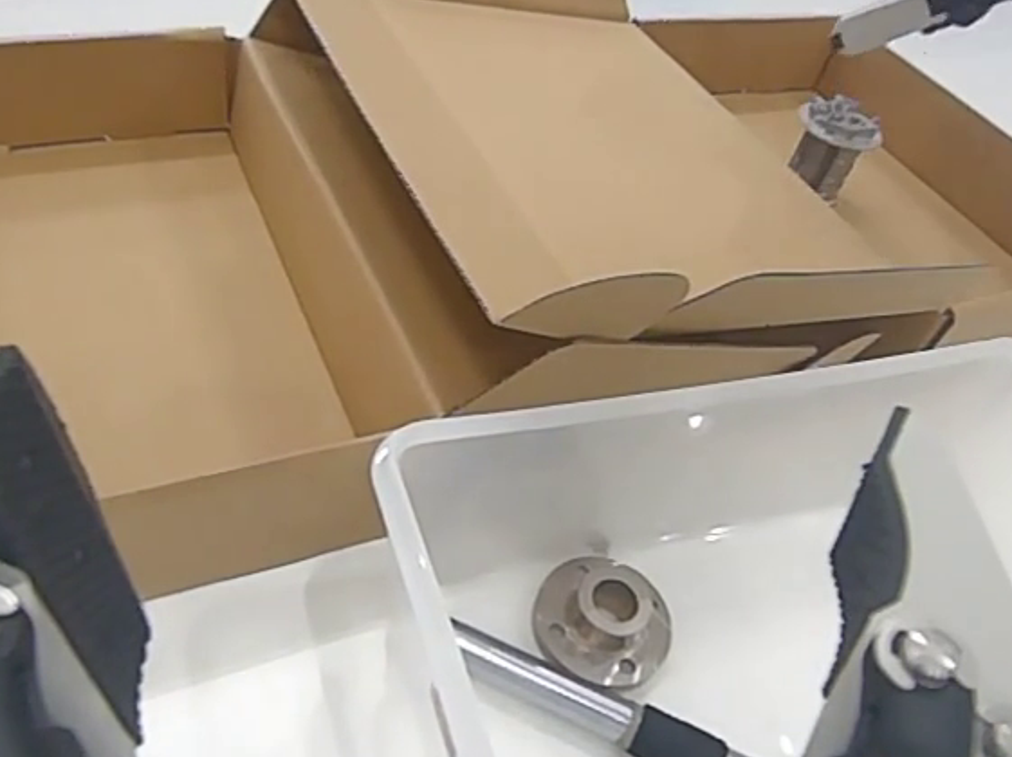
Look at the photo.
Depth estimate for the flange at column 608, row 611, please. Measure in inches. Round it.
14
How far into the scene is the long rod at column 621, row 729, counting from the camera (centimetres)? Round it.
32
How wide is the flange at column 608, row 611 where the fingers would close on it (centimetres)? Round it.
6
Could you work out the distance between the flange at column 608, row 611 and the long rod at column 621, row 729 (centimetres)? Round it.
4
